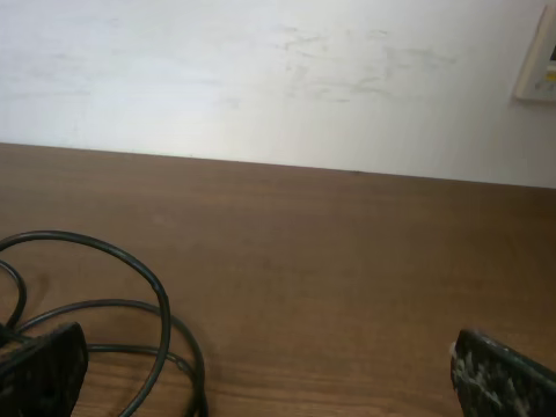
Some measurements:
Find the depth of pixel (x=0, y=313). Give it in cm. Digits only. 31.3
Estimate the real-world distance between pixel (x=525, y=337) and pixel (x=70, y=151). Give it in cm. Digits only. 66.6
So how far is pixel (x=495, y=58) from pixel (x=0, y=313) (cm)? Digits only. 66.7
I'd like the distance from the camera to pixel (x=525, y=337). Give it in cm. Digits only. 33.6
Pixel (x=440, y=348) — depth (cm)? Digits only. 31.9
Give me the range from the camera to pixel (x=368, y=239). Give it in cm. Digits only. 45.6
Along the viewing direction, how far away is pixel (x=70, y=151) (cm)? Digits only. 61.6
Which lies at a shorter distance from the camera: pixel (x=495, y=58) or pixel (x=444, y=276)? pixel (x=444, y=276)
